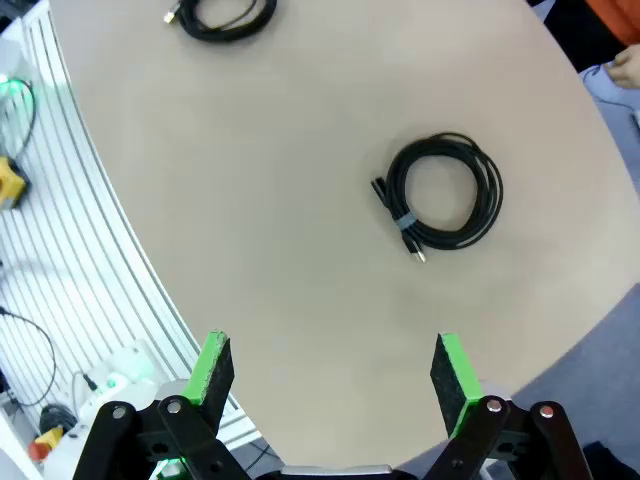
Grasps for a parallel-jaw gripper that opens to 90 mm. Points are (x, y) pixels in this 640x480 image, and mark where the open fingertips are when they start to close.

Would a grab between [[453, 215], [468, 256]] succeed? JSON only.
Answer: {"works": true}

